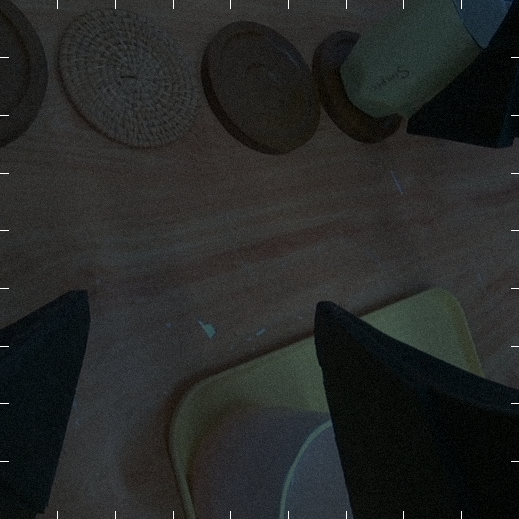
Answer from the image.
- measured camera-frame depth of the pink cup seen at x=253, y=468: 20.7 cm
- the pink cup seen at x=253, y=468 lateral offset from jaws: right by 2.6 cm
